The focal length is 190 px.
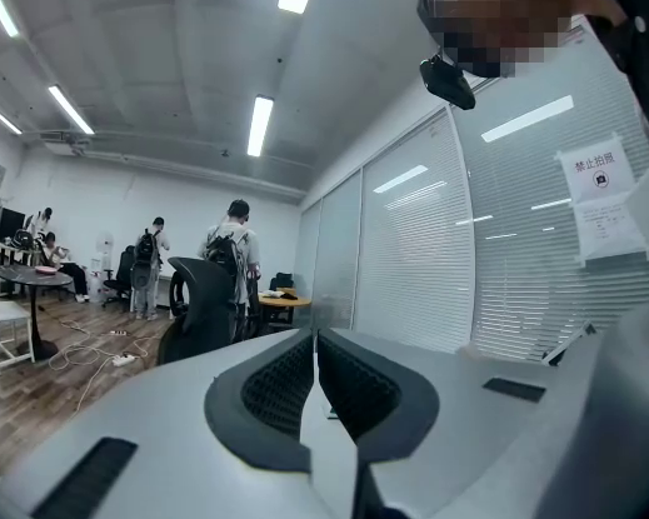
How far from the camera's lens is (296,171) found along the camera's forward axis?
3788 mm

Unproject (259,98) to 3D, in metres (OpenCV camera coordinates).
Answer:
(-0.659, -1.626, 1.444)

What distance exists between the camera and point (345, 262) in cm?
209.6

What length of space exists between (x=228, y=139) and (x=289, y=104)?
176.3 centimetres

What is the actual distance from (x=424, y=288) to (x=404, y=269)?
0.728ft

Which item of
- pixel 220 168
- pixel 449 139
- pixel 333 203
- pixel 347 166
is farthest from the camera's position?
pixel 220 168

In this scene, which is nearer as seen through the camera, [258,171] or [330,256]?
[330,256]

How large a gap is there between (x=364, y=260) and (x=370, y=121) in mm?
1570

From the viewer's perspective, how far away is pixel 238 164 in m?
3.30

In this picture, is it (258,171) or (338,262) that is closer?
(338,262)

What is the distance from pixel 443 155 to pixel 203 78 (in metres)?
3.27

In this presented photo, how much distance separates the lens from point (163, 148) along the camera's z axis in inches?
103.05

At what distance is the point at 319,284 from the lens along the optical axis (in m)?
2.68

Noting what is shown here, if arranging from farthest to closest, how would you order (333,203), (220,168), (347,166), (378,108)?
(220,168) > (333,203) > (347,166) > (378,108)

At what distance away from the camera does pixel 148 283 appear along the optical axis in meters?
2.14

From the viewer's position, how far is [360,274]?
1.81 m

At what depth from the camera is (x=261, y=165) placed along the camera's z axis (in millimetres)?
3497

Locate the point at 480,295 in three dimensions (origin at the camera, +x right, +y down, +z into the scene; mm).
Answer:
(796, 205, 816)

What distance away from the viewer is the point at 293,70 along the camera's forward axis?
1.68 meters

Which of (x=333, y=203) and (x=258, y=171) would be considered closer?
(x=333, y=203)

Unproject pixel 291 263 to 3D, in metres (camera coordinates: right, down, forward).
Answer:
(-0.703, 0.087, 4.055)

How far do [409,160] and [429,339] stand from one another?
130.9cm

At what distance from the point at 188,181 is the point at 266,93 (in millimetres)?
2366
